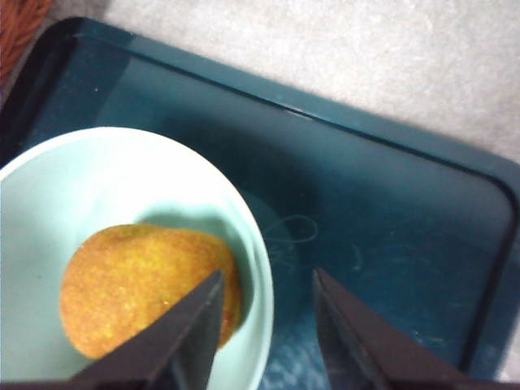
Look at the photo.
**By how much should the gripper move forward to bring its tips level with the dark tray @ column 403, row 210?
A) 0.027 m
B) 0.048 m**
B)

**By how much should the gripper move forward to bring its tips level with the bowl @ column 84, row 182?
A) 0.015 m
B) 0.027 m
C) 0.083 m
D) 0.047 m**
D)

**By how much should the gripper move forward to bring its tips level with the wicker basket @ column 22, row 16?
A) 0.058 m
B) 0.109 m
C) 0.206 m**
B)

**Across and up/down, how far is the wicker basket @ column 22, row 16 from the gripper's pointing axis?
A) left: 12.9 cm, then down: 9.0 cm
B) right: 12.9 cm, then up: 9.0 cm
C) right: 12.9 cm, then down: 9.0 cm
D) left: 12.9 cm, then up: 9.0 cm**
D)

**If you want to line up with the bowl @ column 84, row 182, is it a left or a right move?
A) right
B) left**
B)

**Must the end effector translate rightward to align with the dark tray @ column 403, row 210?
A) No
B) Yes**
B)

